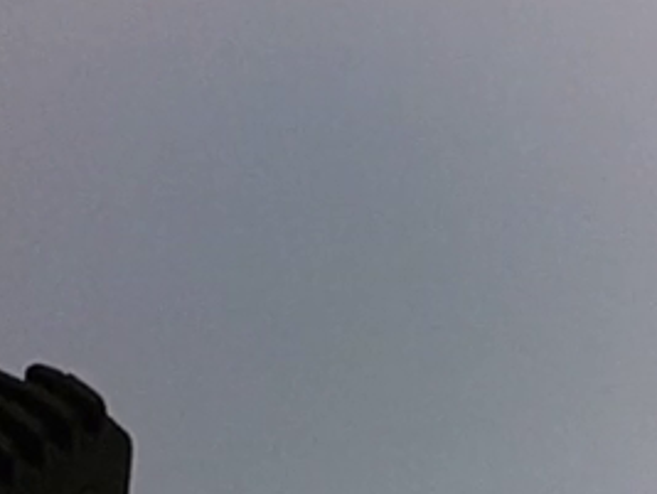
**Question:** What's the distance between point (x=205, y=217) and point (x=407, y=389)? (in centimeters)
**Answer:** It comes to 15.4 centimeters.

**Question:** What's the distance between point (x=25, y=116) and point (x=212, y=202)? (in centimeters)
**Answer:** It comes to 10.3 centimeters.

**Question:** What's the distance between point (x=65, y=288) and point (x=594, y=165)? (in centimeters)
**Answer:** It comes to 30.7 centimeters.

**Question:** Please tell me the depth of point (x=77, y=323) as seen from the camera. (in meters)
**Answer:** Depth: 0.409 meters.

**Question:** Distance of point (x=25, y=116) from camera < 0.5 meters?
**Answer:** yes

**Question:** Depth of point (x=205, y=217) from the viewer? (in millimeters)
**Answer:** Its depth is about 420 millimeters.

